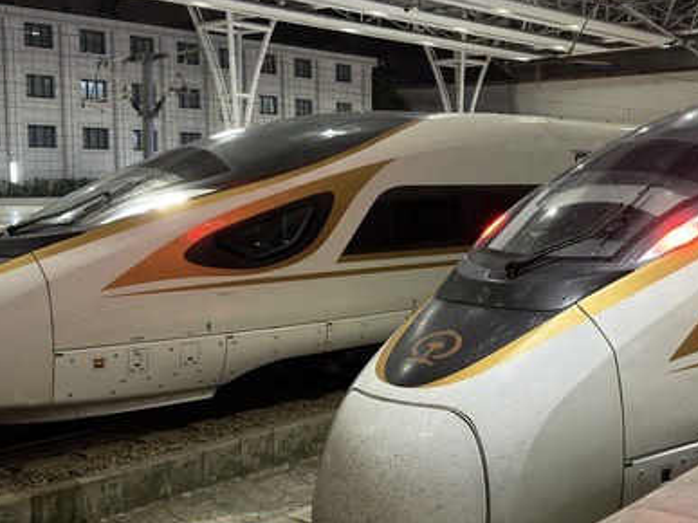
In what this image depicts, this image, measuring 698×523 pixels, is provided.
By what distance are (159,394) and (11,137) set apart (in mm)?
34880

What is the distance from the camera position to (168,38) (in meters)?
44.8

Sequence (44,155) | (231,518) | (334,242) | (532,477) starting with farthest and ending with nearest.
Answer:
1. (44,155)
2. (334,242)
3. (231,518)
4. (532,477)

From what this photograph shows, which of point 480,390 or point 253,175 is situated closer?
point 480,390

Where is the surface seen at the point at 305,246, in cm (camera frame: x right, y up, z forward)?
(-37, 13, 873)

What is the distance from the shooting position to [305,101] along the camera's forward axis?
4794cm

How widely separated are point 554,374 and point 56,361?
14.8ft

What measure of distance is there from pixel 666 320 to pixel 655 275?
27 cm

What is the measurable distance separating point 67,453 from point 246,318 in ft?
5.94

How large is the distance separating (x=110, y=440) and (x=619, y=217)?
201 inches

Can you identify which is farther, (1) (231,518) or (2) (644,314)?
(1) (231,518)

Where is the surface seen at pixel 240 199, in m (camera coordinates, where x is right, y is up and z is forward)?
(-0.90, 0.52, 8.38)

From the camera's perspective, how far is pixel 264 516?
7.56 meters

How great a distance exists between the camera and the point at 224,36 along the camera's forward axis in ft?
145

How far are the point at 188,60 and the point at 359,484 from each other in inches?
1673

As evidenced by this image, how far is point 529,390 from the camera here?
4336 mm

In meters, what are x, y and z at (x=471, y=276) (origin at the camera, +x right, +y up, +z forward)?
(0.69, -0.09, 5.44)

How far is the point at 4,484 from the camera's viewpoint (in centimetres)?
760

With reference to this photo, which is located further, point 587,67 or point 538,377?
point 587,67

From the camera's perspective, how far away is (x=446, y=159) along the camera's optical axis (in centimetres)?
974

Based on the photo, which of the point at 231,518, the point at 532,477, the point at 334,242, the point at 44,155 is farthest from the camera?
the point at 44,155

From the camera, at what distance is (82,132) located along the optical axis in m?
42.4

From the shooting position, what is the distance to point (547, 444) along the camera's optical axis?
429 cm
